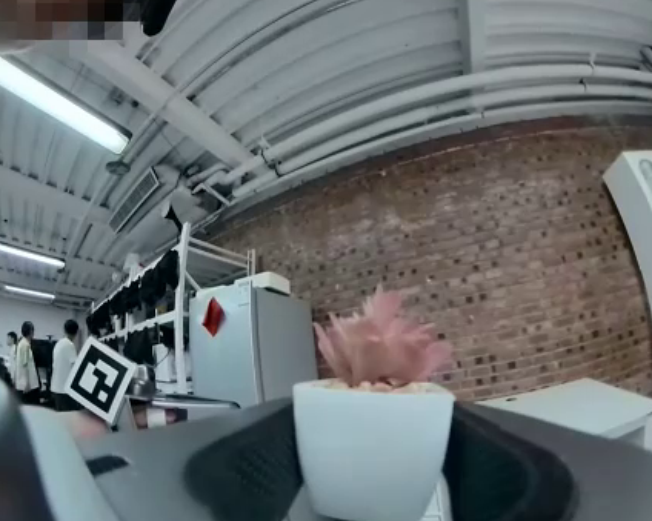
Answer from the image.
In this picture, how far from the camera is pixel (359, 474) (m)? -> 0.063 m
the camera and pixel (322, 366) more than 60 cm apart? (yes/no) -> Yes
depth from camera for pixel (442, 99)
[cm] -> 127.9 cm
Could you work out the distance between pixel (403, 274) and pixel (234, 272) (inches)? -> 54.8 in
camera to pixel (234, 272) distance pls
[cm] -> 197.6 cm
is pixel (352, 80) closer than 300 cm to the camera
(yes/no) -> Yes
